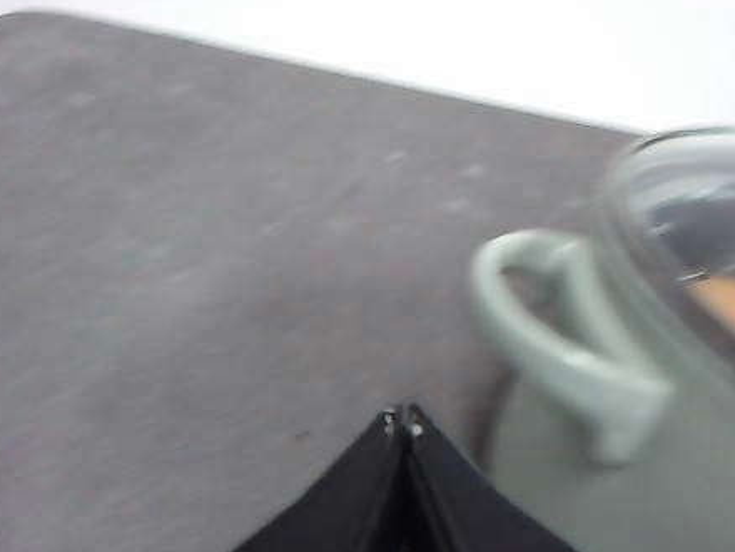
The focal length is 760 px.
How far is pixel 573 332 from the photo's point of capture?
0.20 meters

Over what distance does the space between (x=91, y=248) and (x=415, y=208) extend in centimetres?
21.6

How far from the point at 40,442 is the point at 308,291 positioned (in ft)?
0.52

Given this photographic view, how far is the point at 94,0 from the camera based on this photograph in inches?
29.24

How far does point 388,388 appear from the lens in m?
0.35

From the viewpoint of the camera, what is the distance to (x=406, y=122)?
2.213ft

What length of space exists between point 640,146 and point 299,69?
529mm

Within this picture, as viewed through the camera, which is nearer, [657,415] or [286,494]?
[657,415]

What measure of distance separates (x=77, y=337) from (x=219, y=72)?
0.41 metres

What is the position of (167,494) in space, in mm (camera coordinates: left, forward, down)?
(72, 279, 79)

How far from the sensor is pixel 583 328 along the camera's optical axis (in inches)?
7.47

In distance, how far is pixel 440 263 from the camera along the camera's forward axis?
1.520 feet

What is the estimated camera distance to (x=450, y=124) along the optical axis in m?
0.69

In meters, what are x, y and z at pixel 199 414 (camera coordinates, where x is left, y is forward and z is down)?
(0.069, 0.316, 0.057)

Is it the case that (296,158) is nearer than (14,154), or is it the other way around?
(14,154)

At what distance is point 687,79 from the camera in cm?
74.9

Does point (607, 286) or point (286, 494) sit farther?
point (286, 494)

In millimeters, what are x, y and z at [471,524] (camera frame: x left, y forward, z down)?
(-12, 88, 29)

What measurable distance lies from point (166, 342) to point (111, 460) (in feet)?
0.25

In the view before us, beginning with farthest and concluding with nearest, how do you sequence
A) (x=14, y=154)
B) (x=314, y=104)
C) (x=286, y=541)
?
(x=314, y=104) → (x=14, y=154) → (x=286, y=541)

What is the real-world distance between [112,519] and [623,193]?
0.20m

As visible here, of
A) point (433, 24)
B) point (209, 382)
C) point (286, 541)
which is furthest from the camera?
point (433, 24)

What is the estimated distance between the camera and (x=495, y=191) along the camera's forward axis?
575 mm
